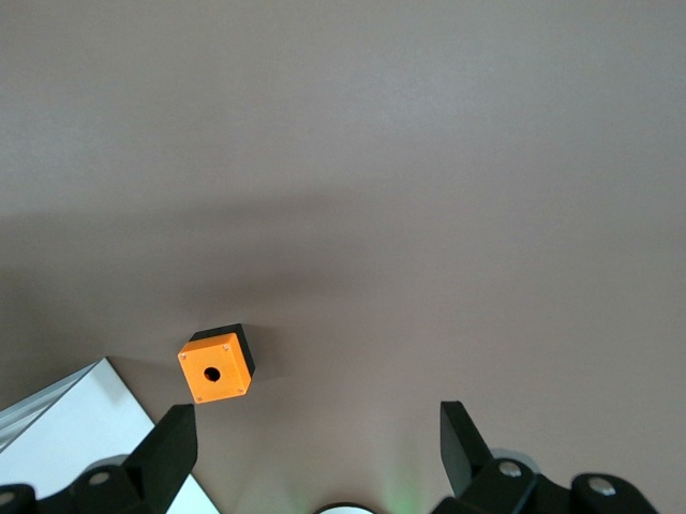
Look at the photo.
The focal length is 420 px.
Prompt: What distance separates the point at <375, 397> from the camera? Give it in mm.
Response: 623

Prompt: Range to the point at <108, 233>? Give it in mm.
Response: 556

Prompt: distance from camera to the point at <442, 242>? Give it in mm.
Response: 556

Prompt: As seen in the photo, which lies farther from the camera: the point at <284, 84> or the point at <515, 382>?
Response: point at <515, 382>

